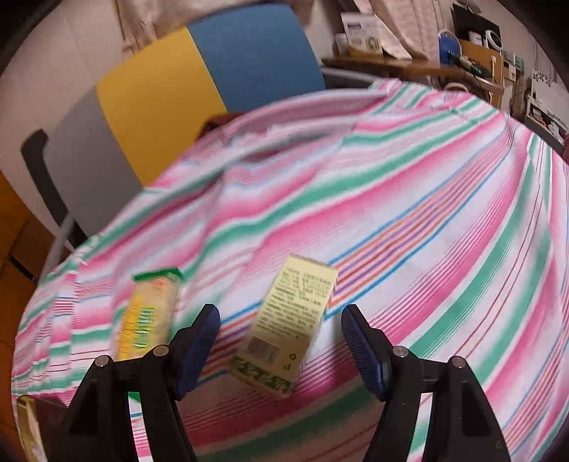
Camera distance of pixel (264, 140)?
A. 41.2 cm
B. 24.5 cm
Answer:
B
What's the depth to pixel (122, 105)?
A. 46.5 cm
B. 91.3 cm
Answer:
A
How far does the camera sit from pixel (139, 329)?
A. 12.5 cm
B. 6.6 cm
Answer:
A
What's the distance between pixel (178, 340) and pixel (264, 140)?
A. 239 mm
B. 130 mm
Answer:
A
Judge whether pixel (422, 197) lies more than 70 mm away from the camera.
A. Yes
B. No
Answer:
A
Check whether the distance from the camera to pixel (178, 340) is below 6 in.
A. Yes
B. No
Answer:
A
